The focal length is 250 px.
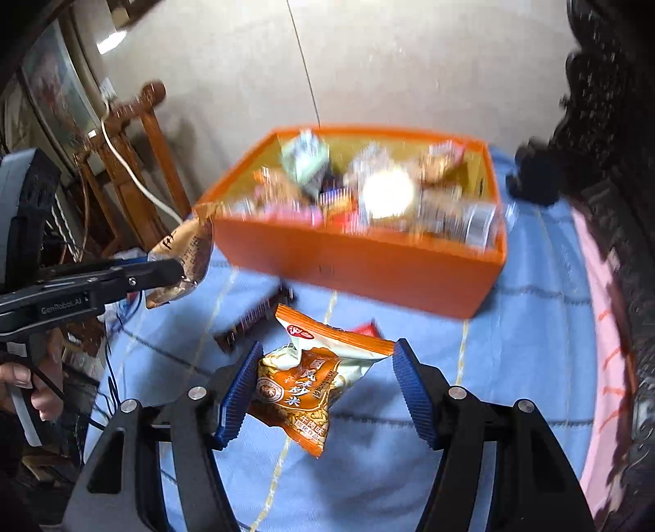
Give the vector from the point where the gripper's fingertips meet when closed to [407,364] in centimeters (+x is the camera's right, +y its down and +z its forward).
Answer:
(3.1, -0.2, -3.5)

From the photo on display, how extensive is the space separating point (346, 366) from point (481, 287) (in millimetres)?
152

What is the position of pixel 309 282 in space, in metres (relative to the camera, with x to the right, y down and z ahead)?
(-0.023, 0.005, 0.306)

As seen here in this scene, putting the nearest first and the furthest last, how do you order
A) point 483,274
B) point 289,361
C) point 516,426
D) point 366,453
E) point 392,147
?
point 516,426, point 289,361, point 483,274, point 366,453, point 392,147

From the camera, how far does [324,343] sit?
111 millimetres

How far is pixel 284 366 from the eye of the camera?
0.105m

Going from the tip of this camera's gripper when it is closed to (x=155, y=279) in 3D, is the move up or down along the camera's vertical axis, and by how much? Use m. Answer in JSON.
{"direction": "up", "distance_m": 0.036}

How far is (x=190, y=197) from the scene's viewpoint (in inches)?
29.72

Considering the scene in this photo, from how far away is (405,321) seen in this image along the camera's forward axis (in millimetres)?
269

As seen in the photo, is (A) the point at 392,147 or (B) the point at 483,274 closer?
(B) the point at 483,274

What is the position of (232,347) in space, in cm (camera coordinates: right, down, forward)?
(-11.7, 8.3, 28.4)

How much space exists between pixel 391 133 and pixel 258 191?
0.204 meters

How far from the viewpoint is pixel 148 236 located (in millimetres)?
651

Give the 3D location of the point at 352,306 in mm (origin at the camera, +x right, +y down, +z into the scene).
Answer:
(27, 32, 291)

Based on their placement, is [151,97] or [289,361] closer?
[289,361]

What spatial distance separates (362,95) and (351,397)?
471mm

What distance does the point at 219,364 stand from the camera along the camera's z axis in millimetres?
279

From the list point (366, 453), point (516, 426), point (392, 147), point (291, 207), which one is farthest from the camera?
point (392, 147)

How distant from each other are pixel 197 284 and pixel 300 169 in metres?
0.194

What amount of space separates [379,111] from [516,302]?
0.389 meters

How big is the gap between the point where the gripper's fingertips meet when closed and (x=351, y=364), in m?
0.017

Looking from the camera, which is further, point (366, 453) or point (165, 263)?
point (366, 453)

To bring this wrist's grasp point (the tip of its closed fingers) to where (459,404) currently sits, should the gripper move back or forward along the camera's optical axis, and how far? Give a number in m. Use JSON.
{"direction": "back", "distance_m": 0.064}

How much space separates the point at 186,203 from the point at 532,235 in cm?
69.5

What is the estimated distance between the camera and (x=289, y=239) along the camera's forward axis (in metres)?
0.238

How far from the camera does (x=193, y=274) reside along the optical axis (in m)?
0.156

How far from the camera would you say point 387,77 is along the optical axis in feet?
1.054
